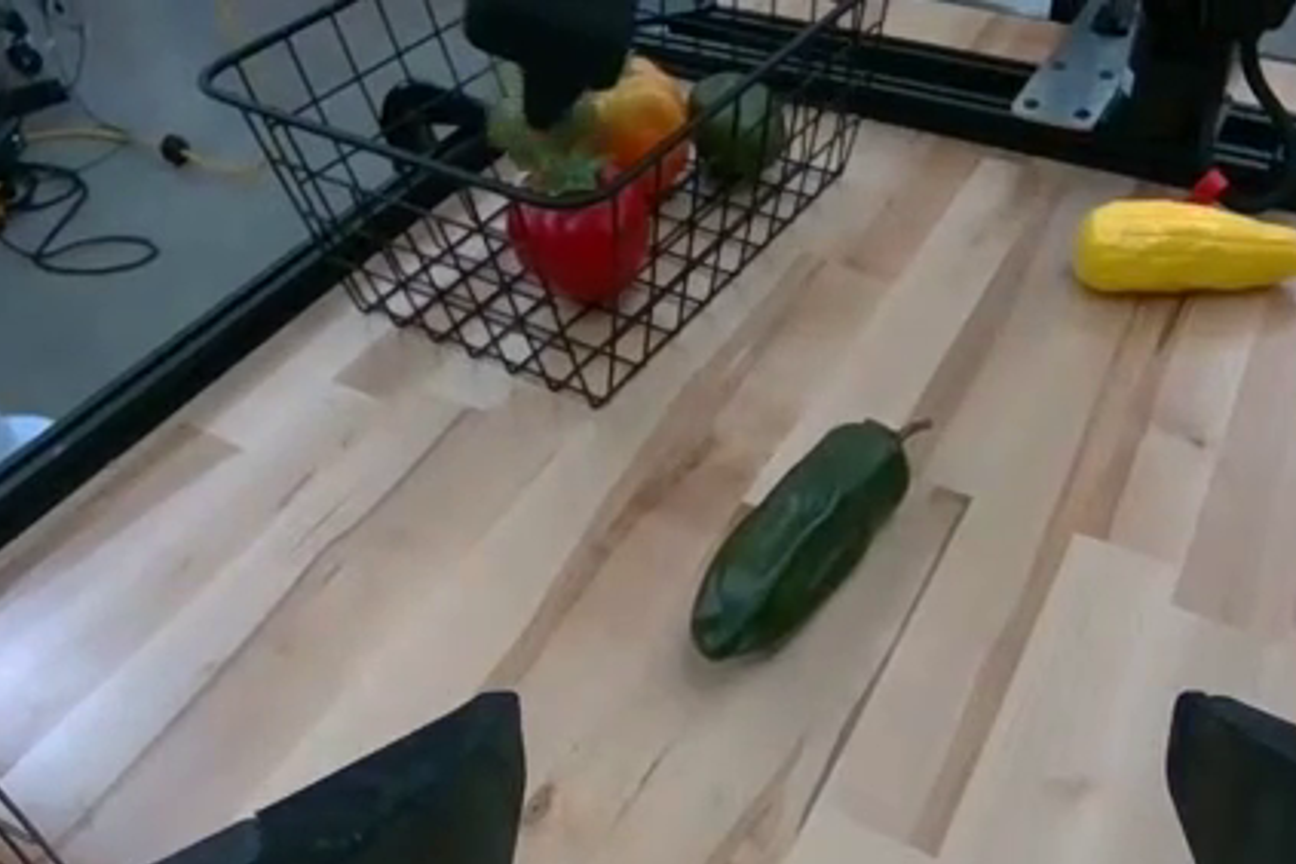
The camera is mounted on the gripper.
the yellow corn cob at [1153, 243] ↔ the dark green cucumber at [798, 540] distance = 26 centimetres
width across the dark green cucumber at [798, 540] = 4 centimetres
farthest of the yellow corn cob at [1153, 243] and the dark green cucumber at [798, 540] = the yellow corn cob
